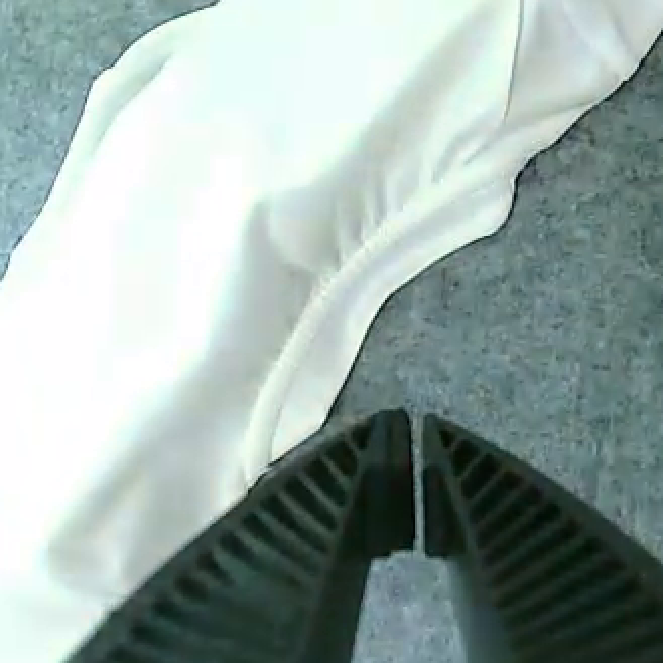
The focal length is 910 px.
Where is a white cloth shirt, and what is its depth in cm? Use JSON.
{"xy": [309, 138], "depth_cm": 28.1}
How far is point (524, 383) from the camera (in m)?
0.309
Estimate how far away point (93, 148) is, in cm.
29.2
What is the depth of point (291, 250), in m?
0.292
